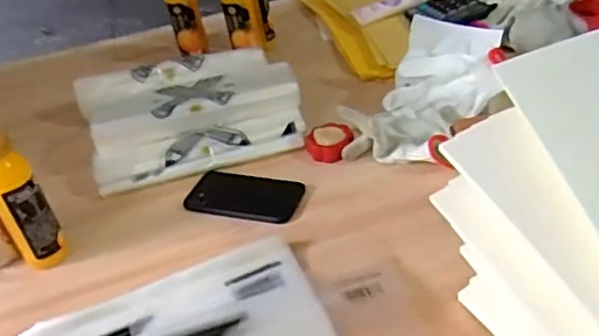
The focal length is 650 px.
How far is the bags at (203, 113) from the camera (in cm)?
96.3
